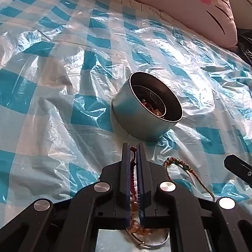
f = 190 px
Give an estimate of the distance between the blue-and-white checked plastic sheet at (12,91) and point (41,119).
A. 5.5cm B. 3.1cm
=> A
Give an estimate of the distance between point (148,235) and point (164,207).
A. 4.0cm B. 7.0cm C. 21.2cm D. 12.1cm
=> D
Which object lies further away from the lens, point (148,235) or the blue-and-white checked plastic sheet at (12,91)?
A. the blue-and-white checked plastic sheet at (12,91) B. point (148,235)
=> A
